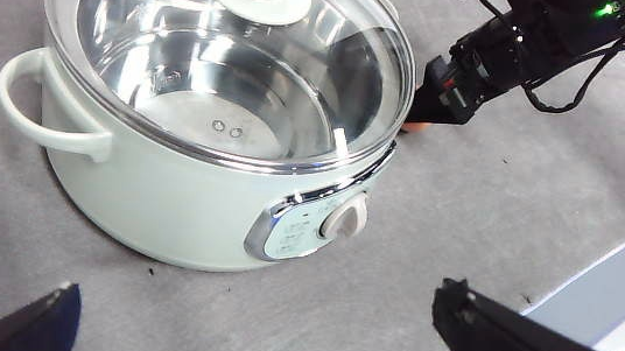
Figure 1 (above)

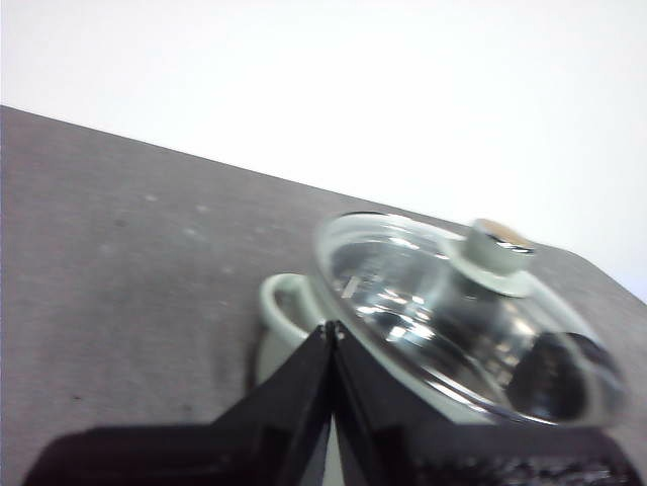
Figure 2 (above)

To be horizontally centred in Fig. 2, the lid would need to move left.
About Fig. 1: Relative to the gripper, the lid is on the left.
